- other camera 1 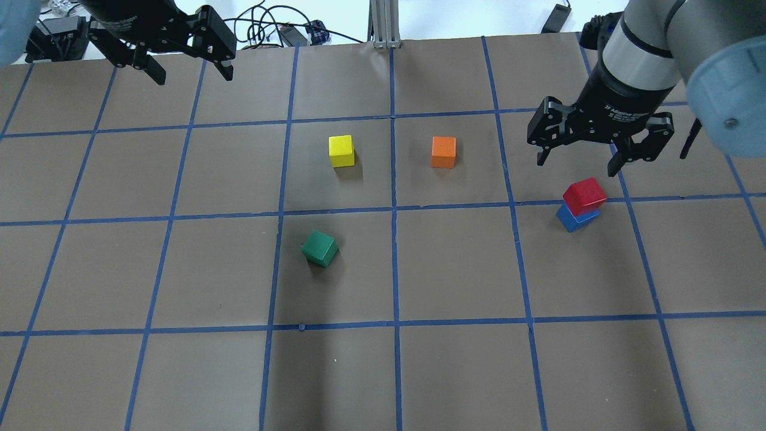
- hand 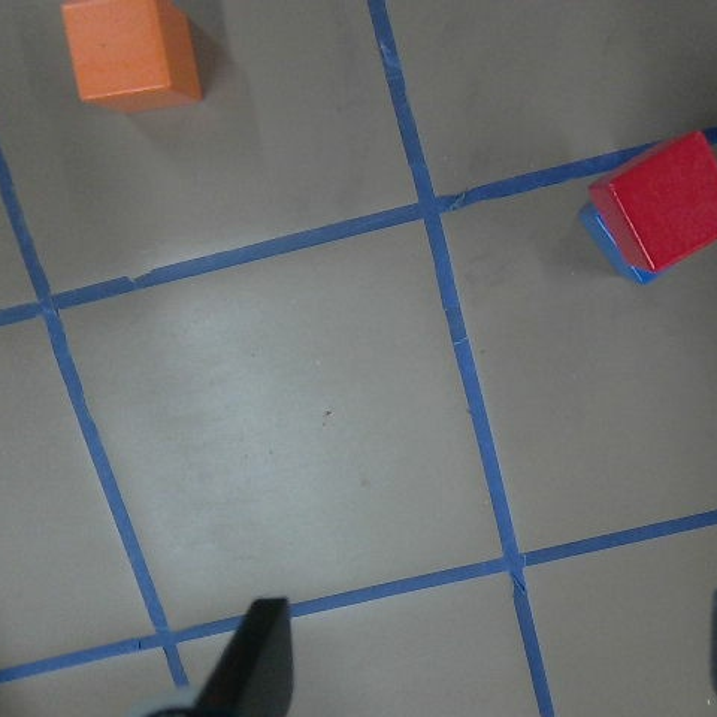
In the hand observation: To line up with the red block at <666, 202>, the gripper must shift right.
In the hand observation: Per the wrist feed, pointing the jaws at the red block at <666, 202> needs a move up.
